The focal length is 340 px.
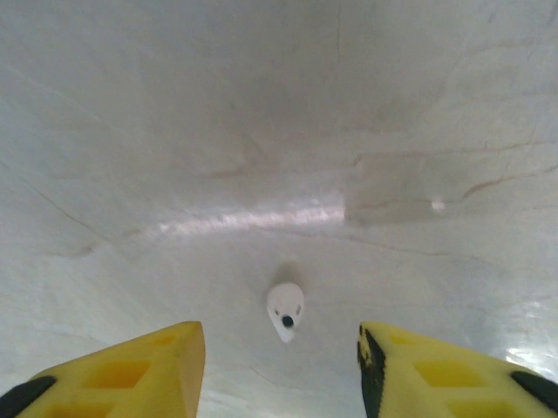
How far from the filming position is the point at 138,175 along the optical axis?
113 millimetres

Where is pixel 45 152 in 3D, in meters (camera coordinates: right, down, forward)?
(-0.076, -0.019, 0.112)

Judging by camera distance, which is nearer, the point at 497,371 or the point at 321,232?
the point at 497,371

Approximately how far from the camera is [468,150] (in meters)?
0.096

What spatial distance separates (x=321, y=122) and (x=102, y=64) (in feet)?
0.209

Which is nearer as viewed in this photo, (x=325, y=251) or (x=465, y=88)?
(x=465, y=88)

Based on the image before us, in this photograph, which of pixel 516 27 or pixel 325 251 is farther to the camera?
pixel 325 251

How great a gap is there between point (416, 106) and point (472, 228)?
4.6 cm

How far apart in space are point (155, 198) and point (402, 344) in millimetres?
87

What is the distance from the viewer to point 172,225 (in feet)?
0.399

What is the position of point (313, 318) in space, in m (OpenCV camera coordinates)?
(0.016, 0.044, 0.138)

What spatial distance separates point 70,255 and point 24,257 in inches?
0.84

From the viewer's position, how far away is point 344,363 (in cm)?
15.0

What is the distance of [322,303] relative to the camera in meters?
0.133

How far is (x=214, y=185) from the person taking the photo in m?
0.111

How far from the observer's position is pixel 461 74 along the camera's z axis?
0.087m

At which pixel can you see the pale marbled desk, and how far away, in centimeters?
(261,131), 10.0 centimeters

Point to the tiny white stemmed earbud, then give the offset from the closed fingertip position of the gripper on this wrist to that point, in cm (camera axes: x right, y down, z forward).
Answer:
(285, 306), offset (0.2, 0.0, 3.2)

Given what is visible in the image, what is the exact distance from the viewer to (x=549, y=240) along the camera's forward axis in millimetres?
108
